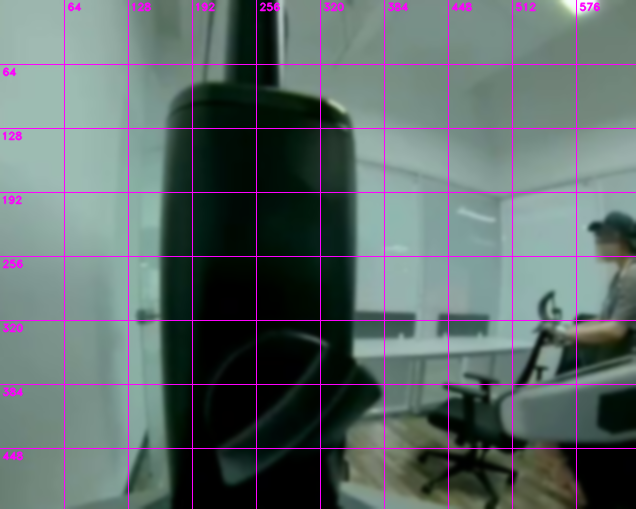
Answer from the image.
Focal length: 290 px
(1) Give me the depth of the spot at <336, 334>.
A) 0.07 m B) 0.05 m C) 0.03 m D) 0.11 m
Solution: A) 0.07 m
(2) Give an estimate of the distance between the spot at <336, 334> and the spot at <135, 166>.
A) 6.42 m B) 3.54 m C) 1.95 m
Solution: C) 1.95 m
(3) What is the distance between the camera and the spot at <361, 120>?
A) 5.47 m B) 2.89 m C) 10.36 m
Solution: B) 2.89 m
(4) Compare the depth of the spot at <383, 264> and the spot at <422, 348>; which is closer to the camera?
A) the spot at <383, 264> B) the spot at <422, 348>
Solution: B) the spot at <422, 348>
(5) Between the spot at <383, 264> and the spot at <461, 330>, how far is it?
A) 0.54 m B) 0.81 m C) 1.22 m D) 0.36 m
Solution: C) 1.22 m
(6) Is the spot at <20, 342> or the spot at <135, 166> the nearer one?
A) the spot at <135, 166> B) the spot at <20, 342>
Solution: B) the spot at <20, 342>
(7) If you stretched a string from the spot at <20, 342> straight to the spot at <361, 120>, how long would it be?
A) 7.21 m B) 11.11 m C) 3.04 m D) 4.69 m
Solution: C) 3.04 m
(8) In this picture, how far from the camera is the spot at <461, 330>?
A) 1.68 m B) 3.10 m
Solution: B) 3.10 m
